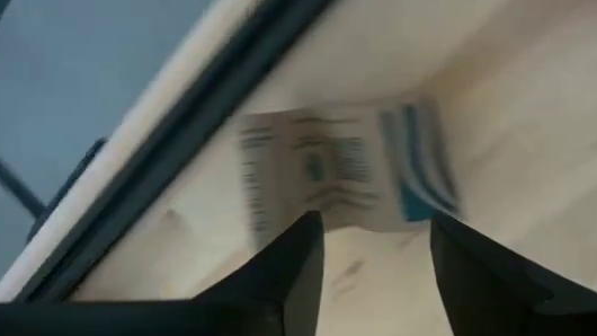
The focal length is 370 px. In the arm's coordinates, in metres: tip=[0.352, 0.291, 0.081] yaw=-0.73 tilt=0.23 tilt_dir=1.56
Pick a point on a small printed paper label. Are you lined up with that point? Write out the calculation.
Small printed paper label: at (342, 177)
Where the gripper would land: (391, 193)
Gap right in the image ≈ -0.022 m
Gap up in the image ≈ 0.005 m
Image right, in the arm's axes = (cos(yaw), sin(yaw)) = (cos(-0.73), sin(-0.73)) = (0.745, -0.667)
Image up, in the arm's axes = (-sin(yaw), cos(yaw)) = (0.667, 0.745)
Move = gap right × image right + gap up × image up = -0.022 × (0.745, -0.667) + 0.005 × (0.667, 0.745) = (-0.013, 0.018) m
New position = tip + move = (0.352, 0.291) + (-0.013, 0.018) = (0.339, 0.309) m
Length of the move = √((-0.013)² + 0.018²) = 0.022 m
Lined up (within 0.02 m)? 0.022 ≥ 0.02, so no
